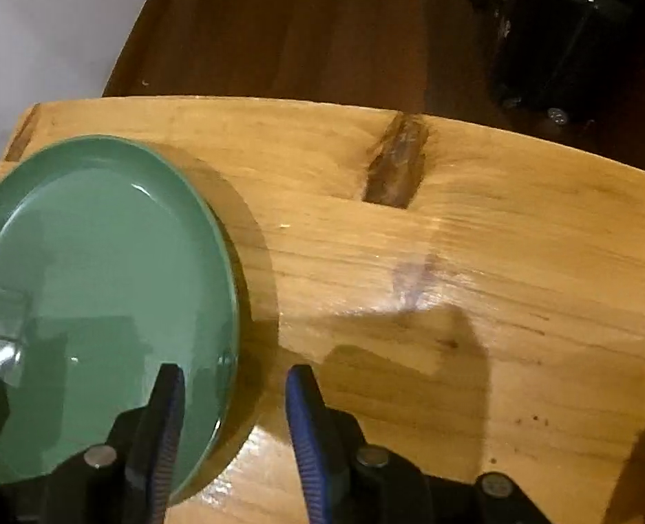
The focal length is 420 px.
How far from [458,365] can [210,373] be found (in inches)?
3.45

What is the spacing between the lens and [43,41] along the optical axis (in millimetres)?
695

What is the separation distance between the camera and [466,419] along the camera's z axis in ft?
0.45

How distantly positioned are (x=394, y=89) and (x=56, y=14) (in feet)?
2.66

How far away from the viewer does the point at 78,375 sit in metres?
0.16

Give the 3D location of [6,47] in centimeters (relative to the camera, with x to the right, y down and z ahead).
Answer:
(-62.3, -45.9, 60.2)

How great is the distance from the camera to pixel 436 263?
0.15m

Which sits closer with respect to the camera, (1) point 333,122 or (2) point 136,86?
(1) point 333,122

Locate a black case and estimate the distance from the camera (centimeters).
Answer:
(557, 27), 55.6 centimeters

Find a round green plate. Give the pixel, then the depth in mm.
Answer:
(96, 316), 161 mm

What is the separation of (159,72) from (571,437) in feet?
3.92

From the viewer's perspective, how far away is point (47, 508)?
0.05 m

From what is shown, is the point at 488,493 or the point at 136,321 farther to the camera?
the point at 136,321

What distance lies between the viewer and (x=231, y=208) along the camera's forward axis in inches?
6.57

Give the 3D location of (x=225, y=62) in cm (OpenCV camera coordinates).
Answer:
(-23.4, -52.4, 99.4)

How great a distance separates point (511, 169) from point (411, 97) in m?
0.83

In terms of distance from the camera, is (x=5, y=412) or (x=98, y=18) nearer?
(x=5, y=412)

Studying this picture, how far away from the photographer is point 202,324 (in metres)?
0.15

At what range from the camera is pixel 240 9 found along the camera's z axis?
3.375 feet

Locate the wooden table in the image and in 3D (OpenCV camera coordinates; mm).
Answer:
(509, 247), at (71, -5, 148)
